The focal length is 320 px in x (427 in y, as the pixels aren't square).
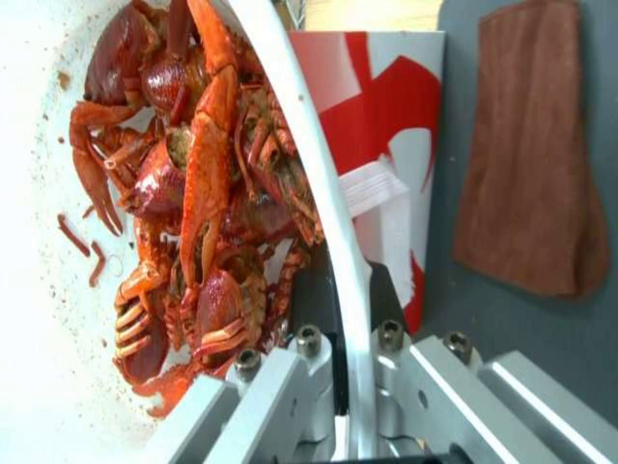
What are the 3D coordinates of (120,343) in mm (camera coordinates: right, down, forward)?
(-95, 41, 156)

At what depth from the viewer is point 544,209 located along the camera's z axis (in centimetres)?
30.7

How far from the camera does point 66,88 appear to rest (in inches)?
6.07

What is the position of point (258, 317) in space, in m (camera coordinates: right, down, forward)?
(-0.022, 0.028, 0.139)

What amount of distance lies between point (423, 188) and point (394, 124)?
0.257 ft

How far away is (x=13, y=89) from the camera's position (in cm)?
15.1

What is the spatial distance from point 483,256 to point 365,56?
0.23 metres

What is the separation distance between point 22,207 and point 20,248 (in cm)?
1.7

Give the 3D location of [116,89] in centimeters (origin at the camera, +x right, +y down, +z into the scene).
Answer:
(-8.7, -4.8, 14.0)

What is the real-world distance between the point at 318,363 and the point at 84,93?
0.15 meters

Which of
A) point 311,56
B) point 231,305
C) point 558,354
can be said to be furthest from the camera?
point 558,354

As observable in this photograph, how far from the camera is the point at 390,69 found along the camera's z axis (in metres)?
0.32

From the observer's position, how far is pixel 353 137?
1.001ft

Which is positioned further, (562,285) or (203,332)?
(562,285)

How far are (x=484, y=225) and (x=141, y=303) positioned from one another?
0.36 m

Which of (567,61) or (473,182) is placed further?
(473,182)

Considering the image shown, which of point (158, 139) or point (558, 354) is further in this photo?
point (558, 354)

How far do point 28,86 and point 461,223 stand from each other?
407 millimetres

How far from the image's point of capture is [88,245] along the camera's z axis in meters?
0.17

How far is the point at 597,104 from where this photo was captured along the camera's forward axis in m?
0.29

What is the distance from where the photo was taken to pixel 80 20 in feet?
0.49

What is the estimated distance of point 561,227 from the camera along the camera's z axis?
0.981ft

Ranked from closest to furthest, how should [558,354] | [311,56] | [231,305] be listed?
1. [231,305]
2. [311,56]
3. [558,354]
